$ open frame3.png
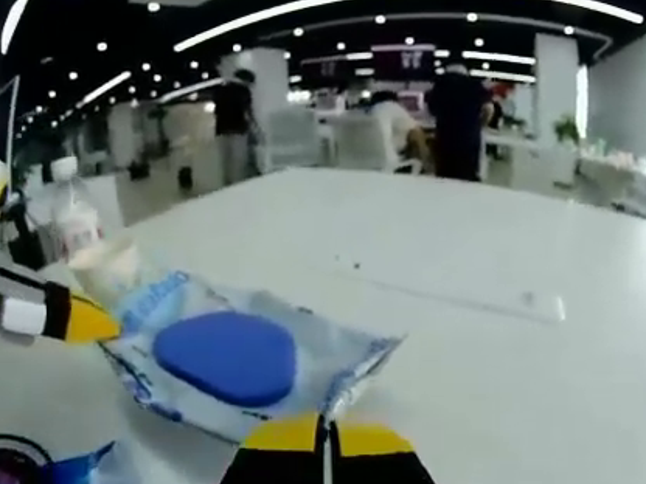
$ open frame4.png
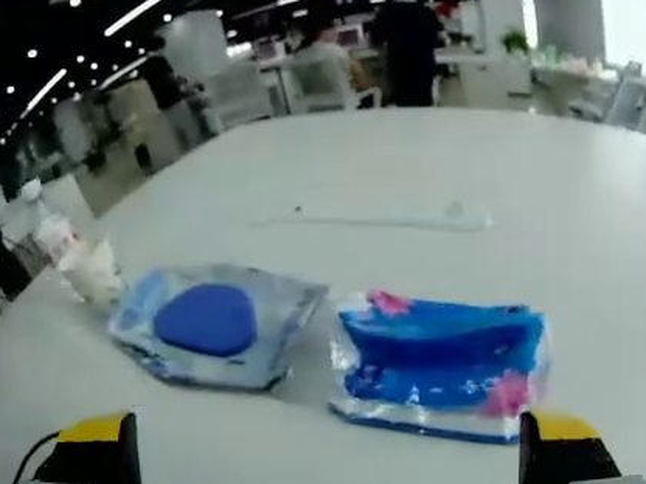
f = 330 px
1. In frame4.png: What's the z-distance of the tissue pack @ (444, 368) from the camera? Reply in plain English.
7.3 inches or so.
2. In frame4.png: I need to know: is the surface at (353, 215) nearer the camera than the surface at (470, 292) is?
No
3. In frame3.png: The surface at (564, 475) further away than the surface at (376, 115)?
No
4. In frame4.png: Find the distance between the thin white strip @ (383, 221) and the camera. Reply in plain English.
Roughly 14.3 inches from the viewpoint.
